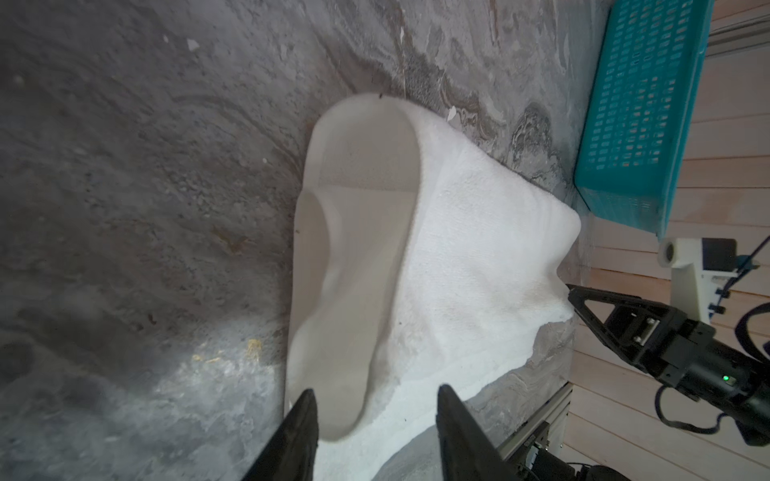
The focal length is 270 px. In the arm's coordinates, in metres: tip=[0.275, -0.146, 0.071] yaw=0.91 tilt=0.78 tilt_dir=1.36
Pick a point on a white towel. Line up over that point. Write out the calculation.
White towel: pixel (431, 243)
Spot straight below the gripper: (299, 340)
Gap right in the picture ~ 0.070 m
Gap up in the picture ~ 0.042 m
Picture right, in the arm's axes = (cos(yaw), sin(yaw)) = (cos(0.91), sin(0.91)) = (0.614, 0.790)
Picture up, in the arm's axes = (-sin(yaw), cos(yaw)) = (-0.790, 0.614)
Move = gap right * picture right + gap up * picture up = 0.070 * (0.614, 0.790) + 0.042 * (-0.790, 0.614) = (0.010, 0.081) m
Goal = tip + move = (0.275, -0.146) + (0.010, 0.081) = (0.285, -0.065) m
Length of the move = sqrt(0.010**2 + 0.081**2) = 0.082 m
Lined up already (within 0.02 m)? 0.082 >= 0.02, so no
